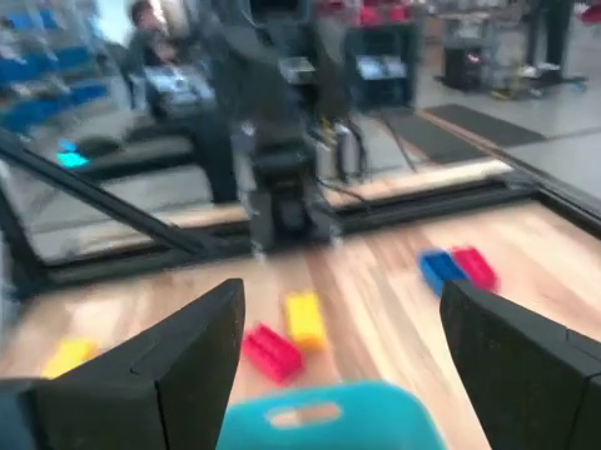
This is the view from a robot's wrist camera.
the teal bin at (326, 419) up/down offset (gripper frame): 6.3 inches down.
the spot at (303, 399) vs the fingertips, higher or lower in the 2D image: Lower.
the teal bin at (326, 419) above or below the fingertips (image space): Below.
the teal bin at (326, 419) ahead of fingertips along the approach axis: 4.3 inches.
